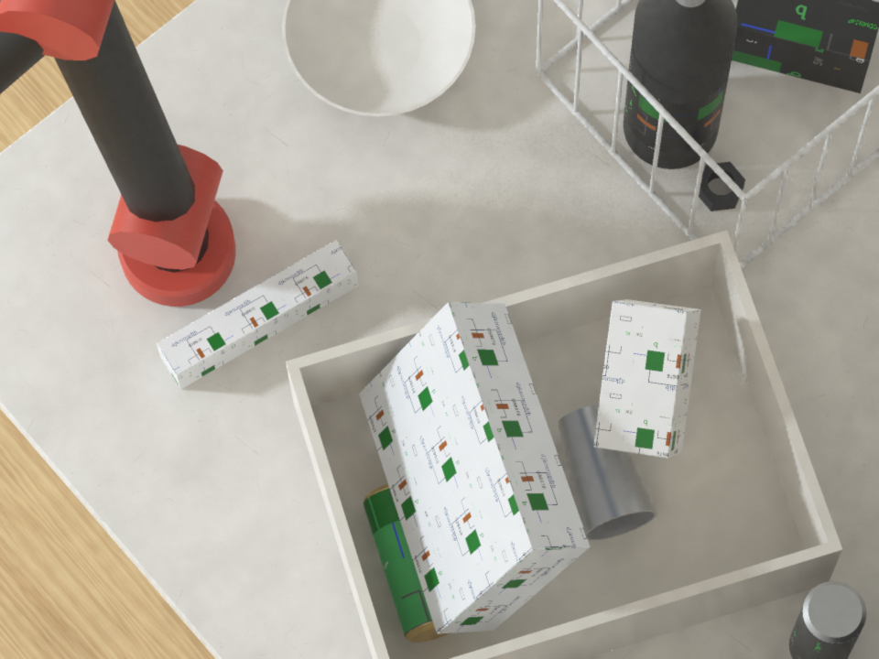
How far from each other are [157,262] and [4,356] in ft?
0.60

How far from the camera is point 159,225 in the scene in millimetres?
2728

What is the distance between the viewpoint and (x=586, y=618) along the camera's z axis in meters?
2.66

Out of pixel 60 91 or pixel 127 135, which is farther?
pixel 60 91

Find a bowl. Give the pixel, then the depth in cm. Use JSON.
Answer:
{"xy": [378, 50], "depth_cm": 294.9}

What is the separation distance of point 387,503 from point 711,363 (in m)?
0.33

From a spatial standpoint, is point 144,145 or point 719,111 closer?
point 144,145

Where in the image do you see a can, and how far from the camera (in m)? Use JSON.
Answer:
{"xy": [828, 622], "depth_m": 2.639}

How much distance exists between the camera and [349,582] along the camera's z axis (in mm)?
2791

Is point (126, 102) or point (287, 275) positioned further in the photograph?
point (287, 275)

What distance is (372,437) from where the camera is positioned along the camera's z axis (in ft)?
9.29

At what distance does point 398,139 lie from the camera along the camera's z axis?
2925mm

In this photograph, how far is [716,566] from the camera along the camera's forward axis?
9.154ft

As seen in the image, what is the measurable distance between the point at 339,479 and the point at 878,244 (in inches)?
21.04

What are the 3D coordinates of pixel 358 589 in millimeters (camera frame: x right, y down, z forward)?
(-68, 218, 2668)

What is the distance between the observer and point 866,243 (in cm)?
288.7

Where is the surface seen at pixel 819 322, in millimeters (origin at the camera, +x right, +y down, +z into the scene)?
(342, -6, 2863)

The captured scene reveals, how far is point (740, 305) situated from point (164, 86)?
1.921 feet

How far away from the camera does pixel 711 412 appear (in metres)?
2.83
